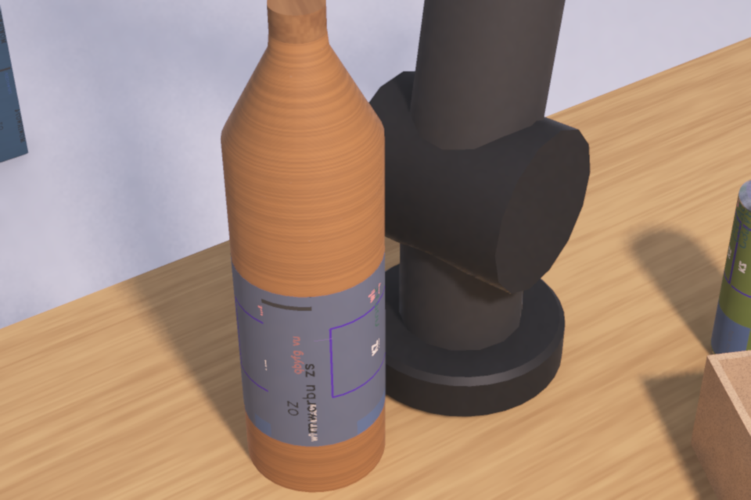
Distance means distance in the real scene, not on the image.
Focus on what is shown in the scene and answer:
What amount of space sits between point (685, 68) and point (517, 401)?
48.8cm

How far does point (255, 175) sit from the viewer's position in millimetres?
705

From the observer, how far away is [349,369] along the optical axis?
787mm

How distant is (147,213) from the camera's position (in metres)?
2.207

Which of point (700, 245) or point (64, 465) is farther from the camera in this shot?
point (700, 245)

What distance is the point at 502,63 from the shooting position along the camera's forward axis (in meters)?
0.779

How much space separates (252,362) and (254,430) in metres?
0.059

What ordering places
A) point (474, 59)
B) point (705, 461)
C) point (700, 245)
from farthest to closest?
point (700, 245), point (705, 461), point (474, 59)

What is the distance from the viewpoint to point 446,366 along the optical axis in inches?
34.61

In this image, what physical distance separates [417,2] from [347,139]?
2.135 meters

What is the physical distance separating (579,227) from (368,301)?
1.093 feet

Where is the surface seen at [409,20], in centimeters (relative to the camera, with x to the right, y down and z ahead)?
(6.8, -45.8, 272.7)

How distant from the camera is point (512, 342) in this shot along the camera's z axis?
897 millimetres

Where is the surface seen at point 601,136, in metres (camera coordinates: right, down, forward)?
(0.192, -0.097, 1.161)

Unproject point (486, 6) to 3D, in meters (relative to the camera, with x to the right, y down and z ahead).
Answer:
(0.062, -0.136, 0.763)

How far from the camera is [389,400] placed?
0.904m

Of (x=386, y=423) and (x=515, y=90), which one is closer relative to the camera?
(x=515, y=90)

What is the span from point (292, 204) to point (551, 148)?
0.587 feet

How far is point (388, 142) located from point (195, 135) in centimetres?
160.4

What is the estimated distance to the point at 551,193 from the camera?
0.828 metres

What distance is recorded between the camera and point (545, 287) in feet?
3.093

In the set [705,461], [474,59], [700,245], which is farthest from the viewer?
[700,245]

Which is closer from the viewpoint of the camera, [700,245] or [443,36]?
[443,36]
